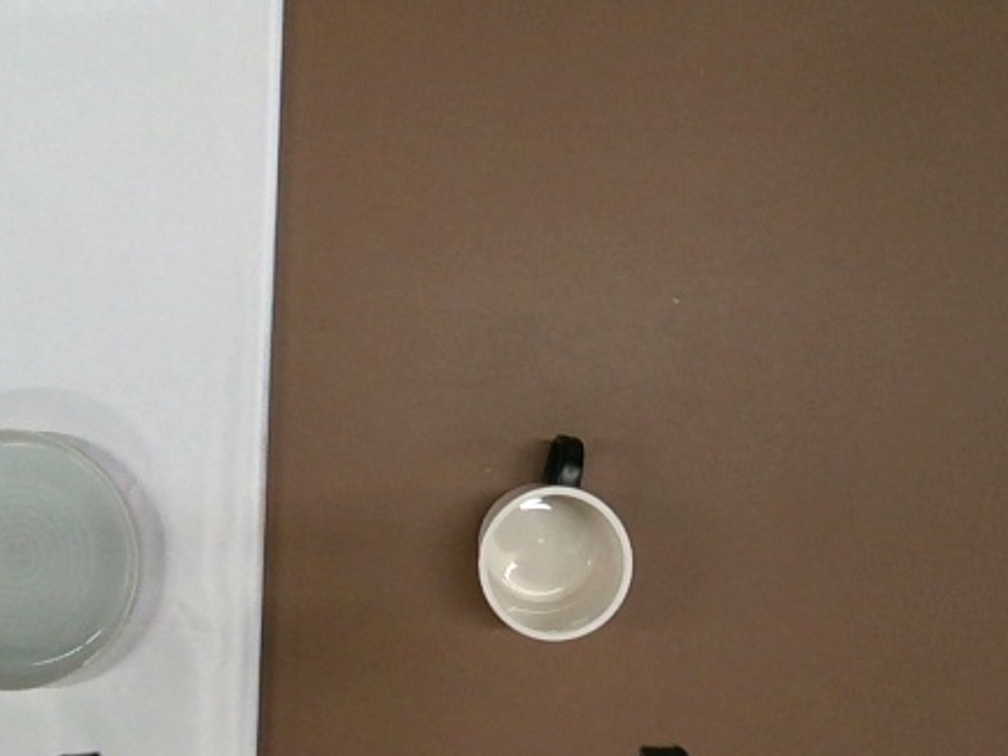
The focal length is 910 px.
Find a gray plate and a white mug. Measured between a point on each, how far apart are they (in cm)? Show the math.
Gray plate: at (10, 556), depth ≈ 63.4 cm
White mug: at (558, 565), depth ≈ 62.6 cm
Difference across the image ≈ 38.5 cm
Depth difference = 63.4 - 62.6 = 0.8 cm
Distance = √(difference across the image² + depth difference²) = √(38.5² + 0.8²) = 38.5 cm
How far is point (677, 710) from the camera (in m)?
0.64
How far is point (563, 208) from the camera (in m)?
0.63
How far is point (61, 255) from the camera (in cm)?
63.3
